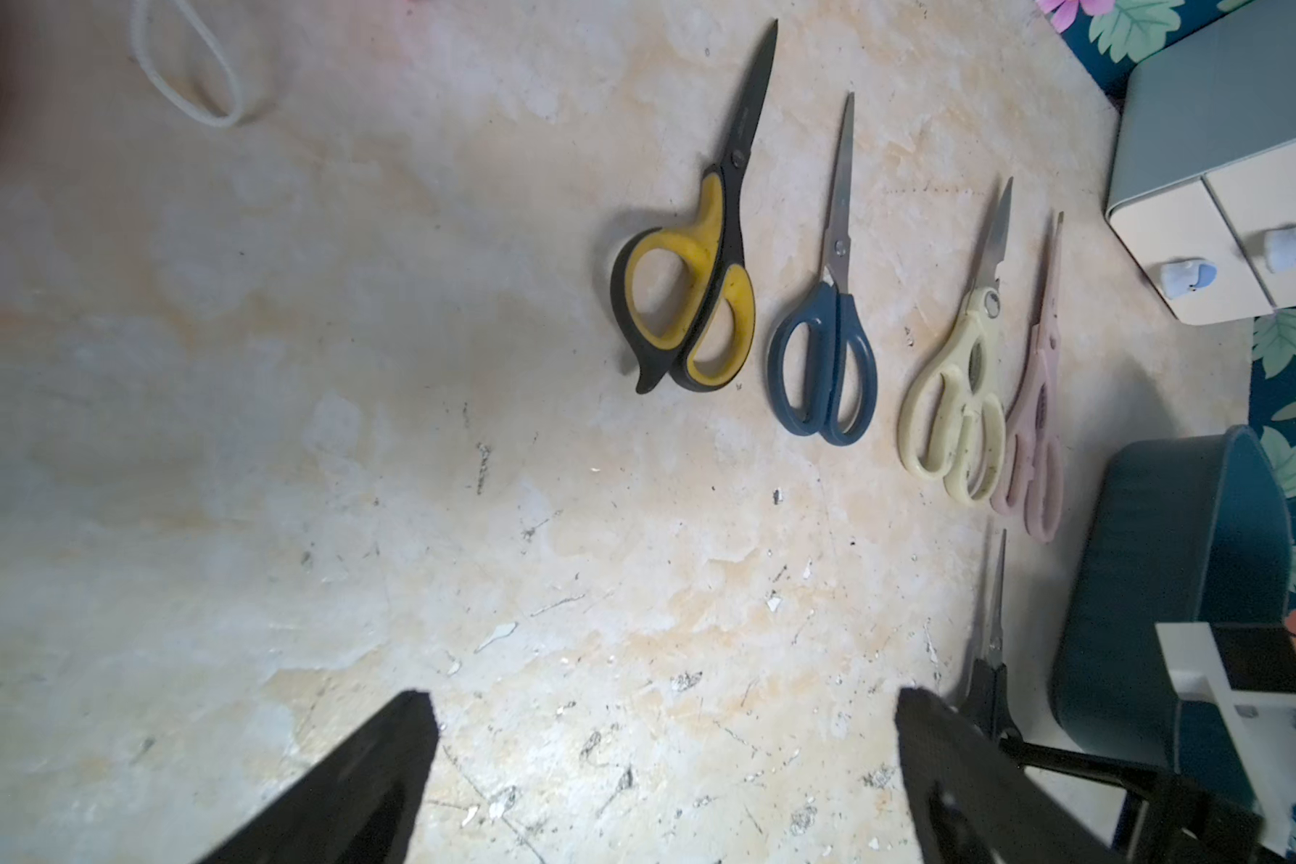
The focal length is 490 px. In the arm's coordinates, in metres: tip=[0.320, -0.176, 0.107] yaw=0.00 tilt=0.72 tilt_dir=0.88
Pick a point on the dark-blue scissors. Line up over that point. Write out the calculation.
Dark-blue scissors: pixel (825, 368)
Where the gripper would land: (549, 603)
Offset right in the image ≈ 0.123 m
Offset up in the image ≈ 0.089 m
Image right, in the arm's axes = (cos(yaw), sin(yaw)) = (cos(0.00), sin(0.00)) = (1.000, 0.000)
Image up, in the arm's axes = (-sin(yaw), cos(yaw)) = (0.000, 1.000)
Move = offset right × image right + offset up × image up = 0.123 × (1.000, 0.000) + 0.089 × (0.000, 1.000) = (0.123, 0.089) m
New position = tip + move = (0.320, -0.176) + (0.123, 0.089) = (0.443, -0.087) m
Distance to move = √(0.123² + 0.089²) = 0.152 m
Lined up before the move (within 0.02 m)? 0.152 ≥ 0.02, so no
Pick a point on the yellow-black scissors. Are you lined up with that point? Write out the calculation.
Yellow-black scissors: pixel (701, 295)
Where the gripper would land: (549, 603)
Offset right in the image ≈ 0.055 m
Offset up in the image ≈ 0.110 m
Image right, in the arm's axes = (cos(yaw), sin(yaw)) = (cos(0.00), sin(0.00)) = (1.000, 0.000)
Image up, in the arm's axes = (-sin(yaw), cos(yaw)) = (0.000, 1.000)
Move = offset right × image right + offset up × image up = 0.055 × (1.000, 0.000) + 0.110 × (0.000, 1.000) = (0.055, 0.110) m
New position = tip + move = (0.320, -0.176) + (0.055, 0.110) = (0.375, -0.066) m
Distance to move = √(0.055² + 0.110²) = 0.123 m
Lined up (within 0.02 m)? 0.123 ≥ 0.02, so no
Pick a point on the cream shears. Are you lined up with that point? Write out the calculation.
Cream shears: pixel (956, 407)
Where the gripper would land: (549, 603)
Offset right in the image ≈ 0.221 m
Offset up in the image ≈ 0.078 m
Image right, in the arm's axes = (cos(yaw), sin(yaw)) = (cos(0.00), sin(0.00)) = (1.000, 0.000)
Image up, in the arm's axes = (-sin(yaw), cos(yaw)) = (0.000, 1.000)
Move = offset right × image right + offset up × image up = 0.221 × (1.000, 0.000) + 0.078 × (0.000, 1.000) = (0.221, 0.078) m
New position = tip + move = (0.320, -0.176) + (0.221, 0.078) = (0.541, -0.098) m
Distance to move = √(0.221² + 0.078²) = 0.234 m
Lined up (within 0.02 m)? 0.234 ≥ 0.02, so no
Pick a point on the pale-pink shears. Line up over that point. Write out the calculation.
Pale-pink shears: pixel (1036, 421)
Where the gripper would land: (549, 603)
Offset right in the image ≈ 0.323 m
Offset up in the image ≈ 0.075 m
Image right, in the arm's axes = (cos(yaw), sin(yaw)) = (cos(0.00), sin(0.00)) = (1.000, 0.000)
Image up, in the arm's axes = (-sin(yaw), cos(yaw)) = (0.000, 1.000)
Move = offset right × image right + offset up × image up = 0.323 × (1.000, 0.000) + 0.075 × (0.000, 1.000) = (0.323, 0.075) m
New position = tip + move = (0.320, -0.176) + (0.323, 0.075) = (0.643, -0.101) m
Distance to move = √(0.323² + 0.075²) = 0.332 m
Lined up before the move (within 0.02 m)? 0.332 ≥ 0.02, so no
